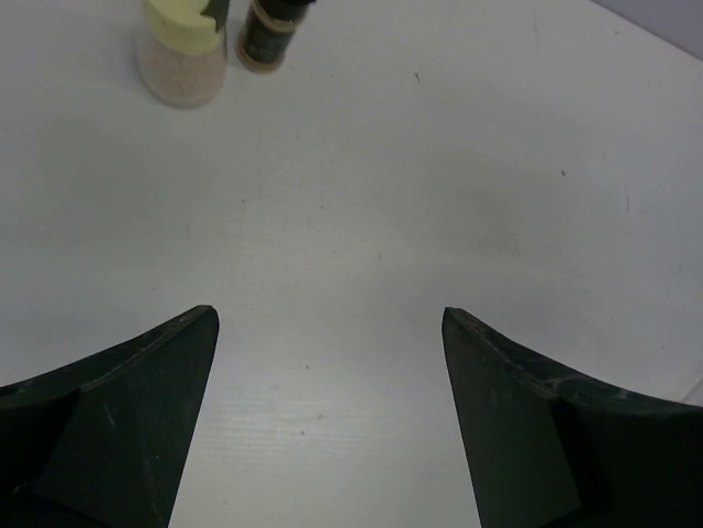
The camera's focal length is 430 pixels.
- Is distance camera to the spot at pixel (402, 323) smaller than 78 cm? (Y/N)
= Y
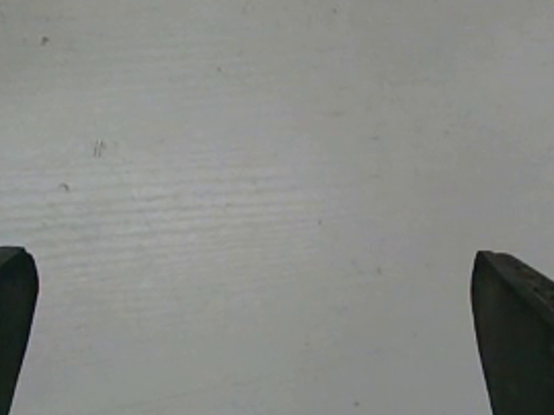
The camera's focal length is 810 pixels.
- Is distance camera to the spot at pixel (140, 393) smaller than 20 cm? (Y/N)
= N
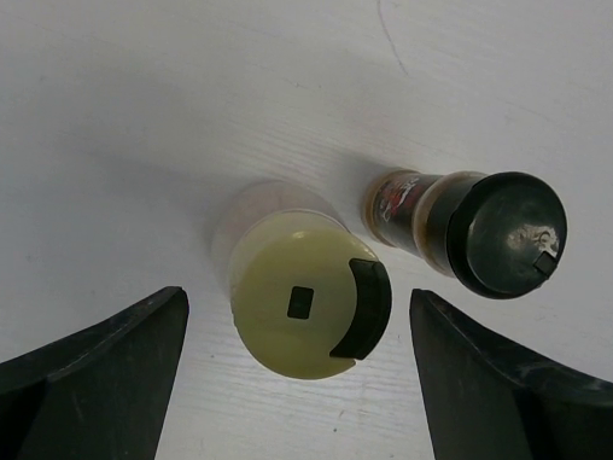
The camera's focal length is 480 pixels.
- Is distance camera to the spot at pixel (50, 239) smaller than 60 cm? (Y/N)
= Y
